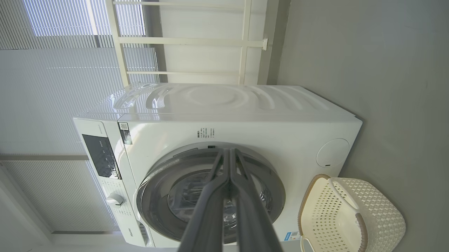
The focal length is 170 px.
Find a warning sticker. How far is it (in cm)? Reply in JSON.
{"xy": [206, 132], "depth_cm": 41.8}
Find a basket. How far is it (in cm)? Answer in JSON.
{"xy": [373, 230], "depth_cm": 31.7}
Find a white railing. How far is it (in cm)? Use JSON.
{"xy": [243, 43], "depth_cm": 100.5}
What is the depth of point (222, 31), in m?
1.002
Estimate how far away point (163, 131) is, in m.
0.412
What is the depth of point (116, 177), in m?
0.466
